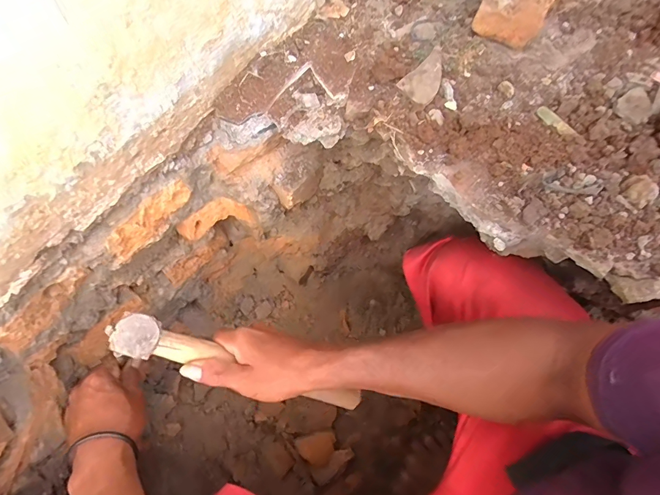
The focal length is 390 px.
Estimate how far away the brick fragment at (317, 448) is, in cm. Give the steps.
Edges: (294, 446), (334, 446)
Real size: about 6.6 cm
Size in pixels = 334 - 294 = 40 px
Distance = focal length * real size / size in pixels = 390 * 6.6 / 40 = 64.3 cm
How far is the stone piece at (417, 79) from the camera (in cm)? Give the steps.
Edges: (398, 88), (440, 49)
Real size: about 5.9 cm
Size in pixels = sqrt((440 - 398)^2 + (88 - 49)^2) = 57 px
Distance = focal length * real size / size in pixels = 390 * 5.9 / 57 = 40.4 cm
